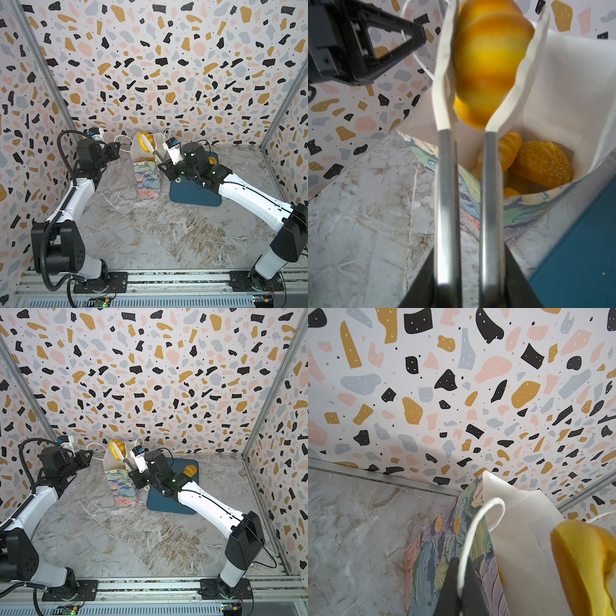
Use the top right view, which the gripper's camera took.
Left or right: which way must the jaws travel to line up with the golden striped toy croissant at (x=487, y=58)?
right
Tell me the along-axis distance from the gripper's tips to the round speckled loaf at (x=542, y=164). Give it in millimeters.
around 171 millimeters
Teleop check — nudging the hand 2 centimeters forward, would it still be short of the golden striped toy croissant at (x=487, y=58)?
yes
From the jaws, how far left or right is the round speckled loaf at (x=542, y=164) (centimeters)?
11.6 centimeters right
